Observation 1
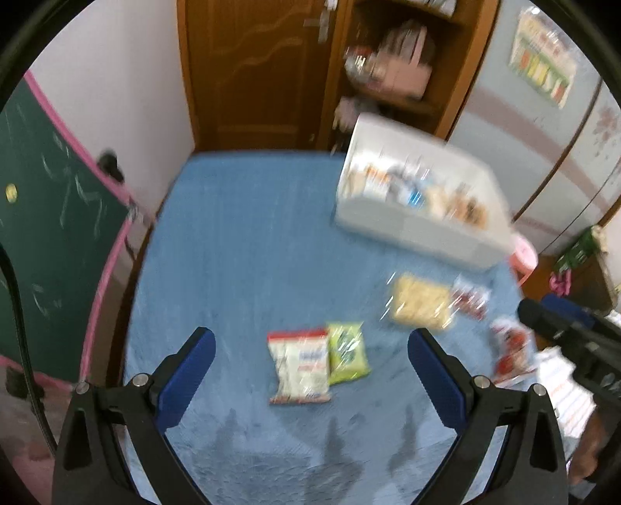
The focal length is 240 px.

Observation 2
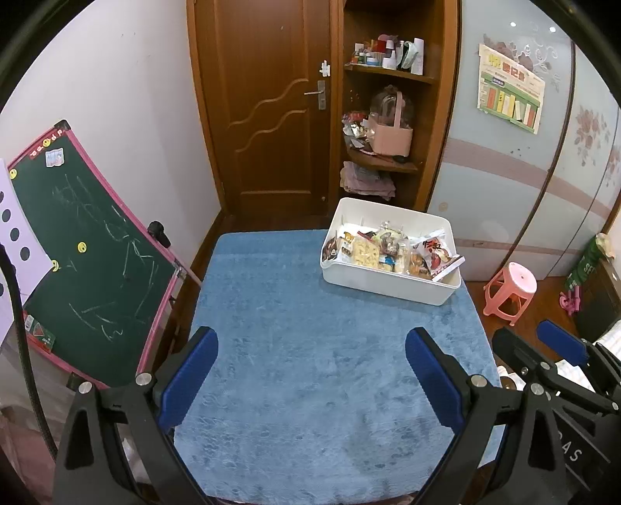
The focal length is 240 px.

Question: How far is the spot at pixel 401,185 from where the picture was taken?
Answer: Roughly 1.142 m.

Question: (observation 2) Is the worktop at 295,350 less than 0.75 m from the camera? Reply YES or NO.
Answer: YES.

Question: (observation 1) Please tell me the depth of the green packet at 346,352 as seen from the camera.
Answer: Roughly 0.251 m.

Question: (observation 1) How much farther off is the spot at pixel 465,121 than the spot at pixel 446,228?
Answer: Roughly 0.338 m.

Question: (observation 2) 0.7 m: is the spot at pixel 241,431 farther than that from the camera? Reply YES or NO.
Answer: NO.

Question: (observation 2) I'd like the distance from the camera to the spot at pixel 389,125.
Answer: Roughly 0.900 m.

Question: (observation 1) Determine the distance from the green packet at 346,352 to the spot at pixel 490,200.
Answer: Roughly 0.429 m.

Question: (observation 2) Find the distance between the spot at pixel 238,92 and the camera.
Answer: Roughly 1.178 m.

